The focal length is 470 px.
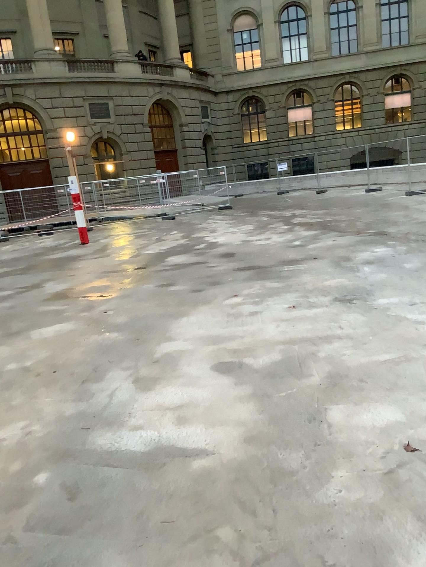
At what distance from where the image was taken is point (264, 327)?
4.34 metres

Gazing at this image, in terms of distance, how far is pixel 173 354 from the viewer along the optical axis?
396 cm

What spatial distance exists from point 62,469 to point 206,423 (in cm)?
85

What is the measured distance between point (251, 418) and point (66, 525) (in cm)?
116

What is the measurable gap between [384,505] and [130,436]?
146 centimetres

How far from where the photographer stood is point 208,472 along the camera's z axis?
2.42 meters

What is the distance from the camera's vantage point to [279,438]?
2604 mm

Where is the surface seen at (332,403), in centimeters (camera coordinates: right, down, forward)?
(74, 77, 287)

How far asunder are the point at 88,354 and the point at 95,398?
90 cm

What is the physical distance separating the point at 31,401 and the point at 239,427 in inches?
64.5

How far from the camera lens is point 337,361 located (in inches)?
135

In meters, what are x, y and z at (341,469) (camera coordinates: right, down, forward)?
(0.63, 0.94, 2.29)

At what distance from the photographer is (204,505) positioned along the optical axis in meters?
2.19

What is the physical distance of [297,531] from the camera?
1963 mm

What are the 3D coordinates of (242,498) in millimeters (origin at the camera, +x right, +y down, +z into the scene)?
(139, 1035, 2199)

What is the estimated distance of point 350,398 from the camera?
2887 mm

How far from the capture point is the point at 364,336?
3.82 metres
